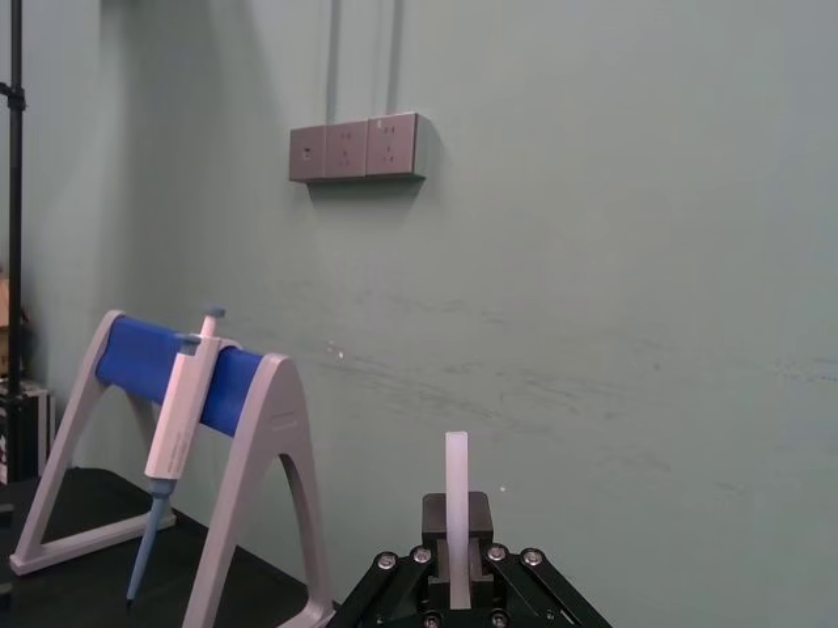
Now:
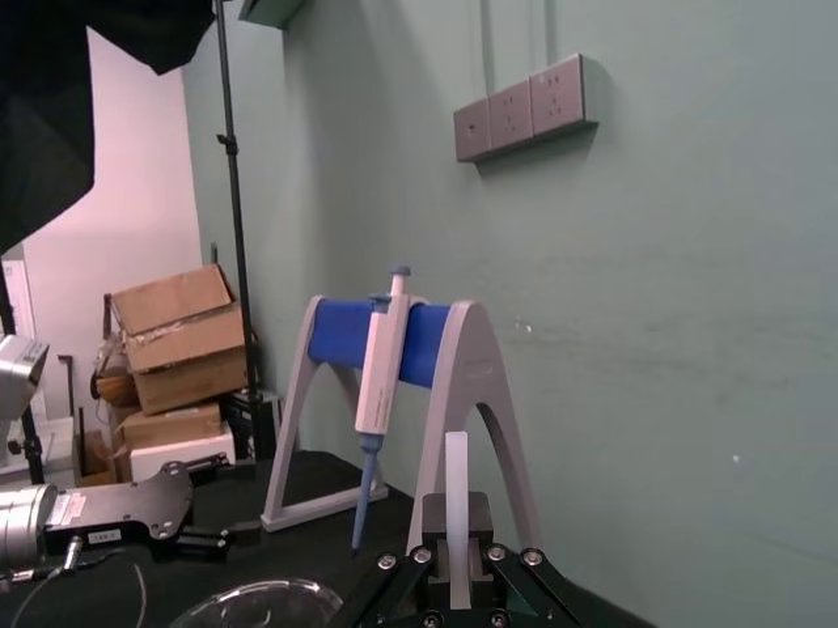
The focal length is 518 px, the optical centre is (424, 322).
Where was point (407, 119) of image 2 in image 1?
[242, 121]
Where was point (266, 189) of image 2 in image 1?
[60, 149]
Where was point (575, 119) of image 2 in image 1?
[405, 171]
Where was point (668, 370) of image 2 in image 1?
[458, 410]
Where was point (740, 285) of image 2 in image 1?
[521, 346]
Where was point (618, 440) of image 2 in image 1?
[410, 468]
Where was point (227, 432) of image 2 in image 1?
out of view
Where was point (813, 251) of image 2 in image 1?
[574, 327]
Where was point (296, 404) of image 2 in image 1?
[74, 430]
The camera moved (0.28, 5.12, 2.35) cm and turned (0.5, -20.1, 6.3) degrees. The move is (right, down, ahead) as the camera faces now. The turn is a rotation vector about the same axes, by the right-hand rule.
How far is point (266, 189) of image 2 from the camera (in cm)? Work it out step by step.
Match in image 1: (60, 149)
Lens distortion: small
With the camera's turn undone = (60, 149) rotated by (-0.5, 20.1, -6.3) degrees = (273, 206)
Disparity in y = 206 - 189 = 17 px
Pixels from centre = 206 - 322 = -116 px
Depth = (focal length * move down - pixels from centre * move ahead) / disparity = (518 * 5.12 - (-116) * 2.35) / 17 = (2652.16 - (-272.6)) / 17 = 2924.76 / 17 = 172.0 cm
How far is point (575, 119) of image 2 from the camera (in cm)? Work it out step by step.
Match in image 1: (405, 171)
Lens distortion: small
With the camera's turn undone = (405, 171) rotated by (-0.5, 20.1, -6.3) degrees = (574, 162)
Disparity in y = 162 - 119 = 43 px
Pixels from centre = 162 - 322 = -160 px
Depth = (focal length * move down - pixels from centre * move ahead) / disparity = (518 * 5.12 - (-160) * 2.35) / 43 = (2652.16 - (-376)) / 43 = 3028.16 / 43 = 70.4 cm
